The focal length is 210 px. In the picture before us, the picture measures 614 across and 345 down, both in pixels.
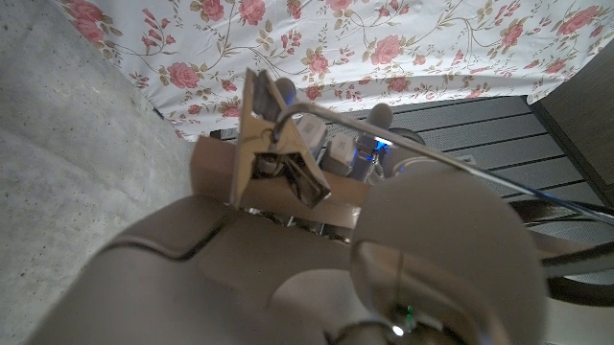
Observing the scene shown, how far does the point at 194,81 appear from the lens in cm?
60.2

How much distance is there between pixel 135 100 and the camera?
76.6cm

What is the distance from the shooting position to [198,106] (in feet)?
2.216

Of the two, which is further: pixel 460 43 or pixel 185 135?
pixel 185 135

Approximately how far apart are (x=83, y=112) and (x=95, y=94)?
2.92 inches

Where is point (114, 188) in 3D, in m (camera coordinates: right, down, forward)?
(-0.557, 0.028, 0.625)

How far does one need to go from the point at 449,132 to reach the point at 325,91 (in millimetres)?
1593

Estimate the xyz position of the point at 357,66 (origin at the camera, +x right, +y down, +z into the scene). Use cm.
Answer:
(15.9, -30.7, 63.2)

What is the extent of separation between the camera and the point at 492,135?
6.056 ft

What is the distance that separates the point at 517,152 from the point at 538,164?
191 mm

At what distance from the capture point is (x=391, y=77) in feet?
2.268

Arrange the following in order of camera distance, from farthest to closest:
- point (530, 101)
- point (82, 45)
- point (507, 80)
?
point (530, 101) > point (507, 80) > point (82, 45)

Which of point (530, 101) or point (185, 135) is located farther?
point (530, 101)

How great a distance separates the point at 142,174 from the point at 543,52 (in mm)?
1458

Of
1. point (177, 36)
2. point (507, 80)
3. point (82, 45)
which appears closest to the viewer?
point (177, 36)

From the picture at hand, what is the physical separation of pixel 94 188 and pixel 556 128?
3.116 m

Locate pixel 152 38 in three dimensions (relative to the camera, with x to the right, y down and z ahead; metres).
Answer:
(-0.356, -0.302, 0.498)

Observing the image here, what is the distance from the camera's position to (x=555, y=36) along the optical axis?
2.290ft

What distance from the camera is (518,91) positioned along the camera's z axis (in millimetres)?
901

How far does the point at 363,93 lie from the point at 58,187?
0.855 meters

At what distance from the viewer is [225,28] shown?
50.2 cm

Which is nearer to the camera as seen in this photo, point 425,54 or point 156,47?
point 156,47

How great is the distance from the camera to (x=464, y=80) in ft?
2.603
